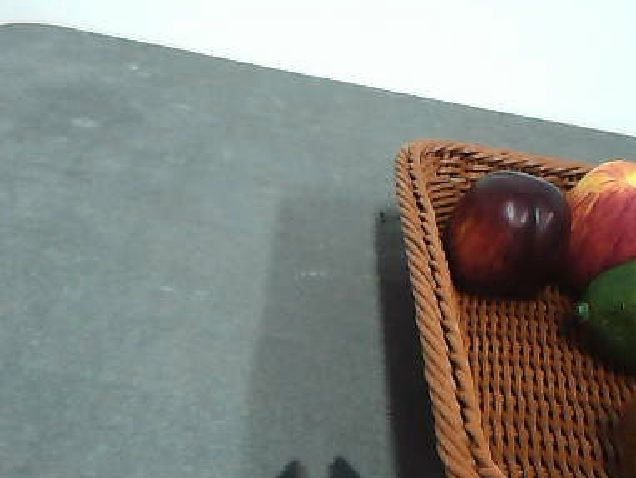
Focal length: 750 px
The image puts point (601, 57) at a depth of 70.5 centimetres.
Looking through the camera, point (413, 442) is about 29.7 centimetres away.
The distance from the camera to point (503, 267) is 37.3 centimetres.
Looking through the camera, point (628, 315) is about 33.7 centimetres away.
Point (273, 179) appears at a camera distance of 49.4 centimetres.
